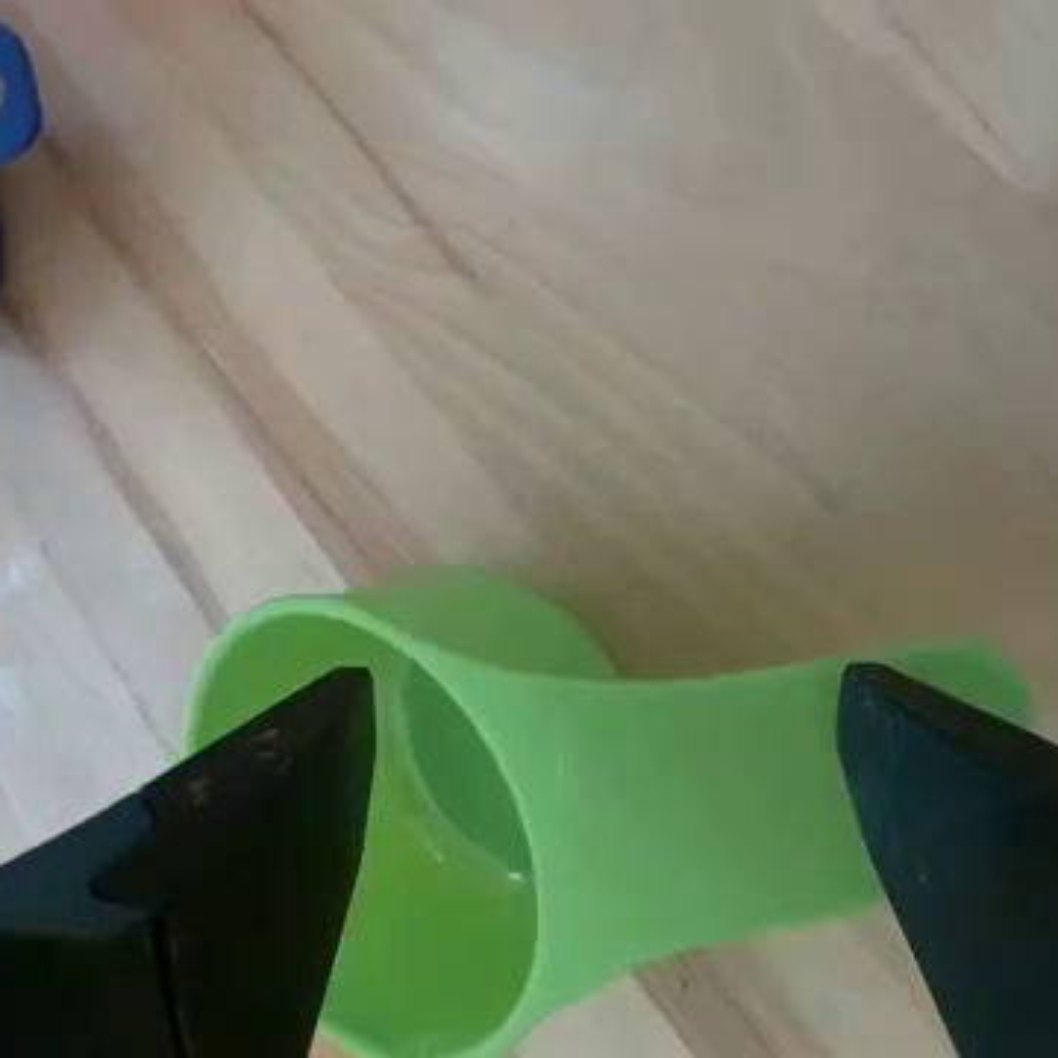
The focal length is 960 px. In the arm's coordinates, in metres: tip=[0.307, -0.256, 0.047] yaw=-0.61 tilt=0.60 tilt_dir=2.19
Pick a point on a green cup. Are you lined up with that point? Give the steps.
Green cup: pixel (612, 827)
Spot straight below the gripper: (794, 605)
Gap right in the picture ~ -0.010 m
Gap up in the picture ~ -0.024 m
Picture right, in the arm's axes = (cos(yaw), sin(yaw)) = (cos(-0.61), sin(-0.61)) = (0.820, -0.573)
Picture up, in the arm's axes = (-sin(yaw), cos(yaw)) = (0.573, 0.820)
Move = gap right * picture right + gap up * picture up = -0.010 * (0.820, -0.573) + (-0.024) * (0.573, 0.820) = (-0.022, -0.014) m
Goal = tip + move = (0.307, -0.256) + (-0.022, -0.014) = (0.285, -0.270) m
Distance to move = sqrt((-0.022)**2 + (-0.014)**2) = 0.026 m
Lined up (within 0.02 m)? 0.026 >= 0.02, so no
